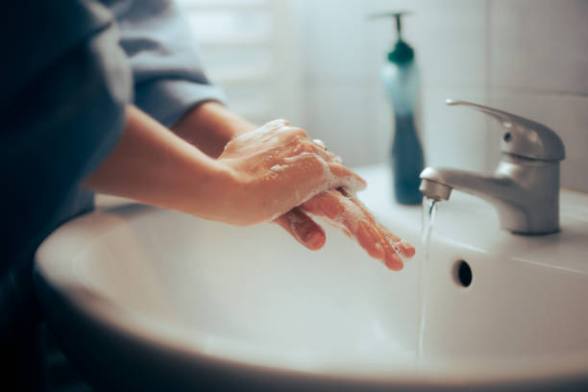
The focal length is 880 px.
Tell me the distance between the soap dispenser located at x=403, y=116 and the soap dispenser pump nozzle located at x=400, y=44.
They're about 7.6 cm apart.
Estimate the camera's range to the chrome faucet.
Approximately 81.0 cm.
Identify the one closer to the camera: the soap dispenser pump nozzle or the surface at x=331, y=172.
The surface at x=331, y=172 sits closer.
